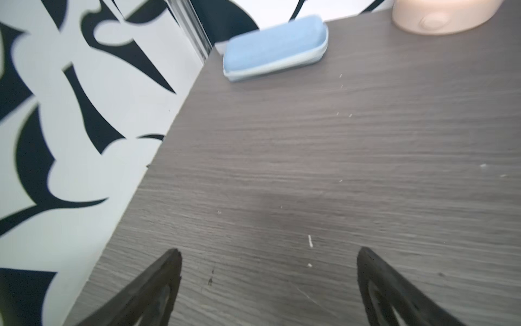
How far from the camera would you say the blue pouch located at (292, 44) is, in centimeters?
28.3 cm
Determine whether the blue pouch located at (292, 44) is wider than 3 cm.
Yes
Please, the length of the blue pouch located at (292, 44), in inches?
6.9 in
